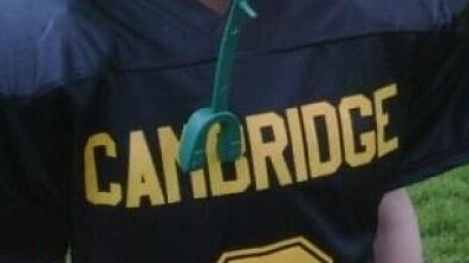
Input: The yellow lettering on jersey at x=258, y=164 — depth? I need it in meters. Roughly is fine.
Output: About 1.36m
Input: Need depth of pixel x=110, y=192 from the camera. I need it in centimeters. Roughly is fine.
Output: About 134cm
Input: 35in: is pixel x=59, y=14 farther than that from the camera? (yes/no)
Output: Yes
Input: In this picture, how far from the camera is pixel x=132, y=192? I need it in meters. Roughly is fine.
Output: About 1.34m
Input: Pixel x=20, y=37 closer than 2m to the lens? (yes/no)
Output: Yes
